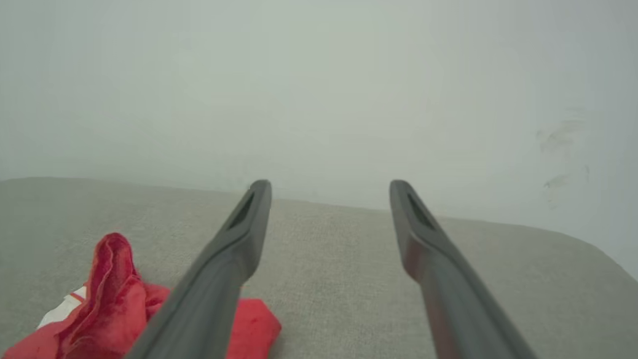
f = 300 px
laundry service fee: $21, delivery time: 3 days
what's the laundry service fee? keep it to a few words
it's $21
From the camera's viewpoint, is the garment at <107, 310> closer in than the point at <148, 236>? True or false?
true
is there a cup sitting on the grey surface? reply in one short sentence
no, there's no cup on it.
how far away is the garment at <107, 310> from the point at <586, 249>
The vector from the point at <586, 249> to the garment at <107, 310> has a length of 58.2 cm.
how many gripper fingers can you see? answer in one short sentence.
there are two gripper fingers.
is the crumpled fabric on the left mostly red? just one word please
yes
